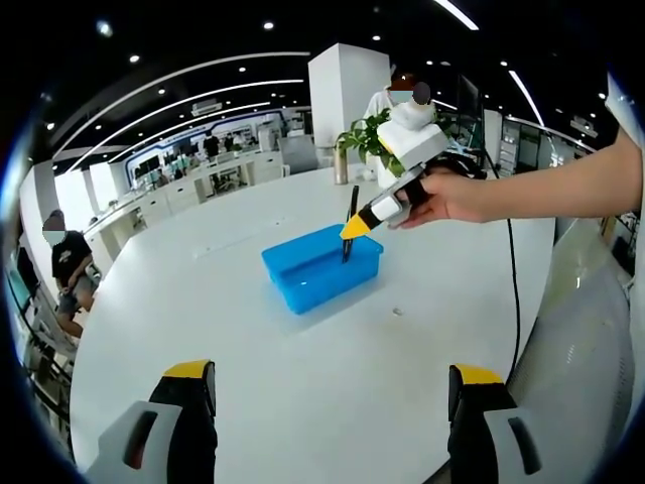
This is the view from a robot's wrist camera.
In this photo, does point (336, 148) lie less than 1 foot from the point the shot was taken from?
Nope.
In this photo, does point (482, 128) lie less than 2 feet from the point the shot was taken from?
Nope.
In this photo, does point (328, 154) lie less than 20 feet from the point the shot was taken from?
Yep.
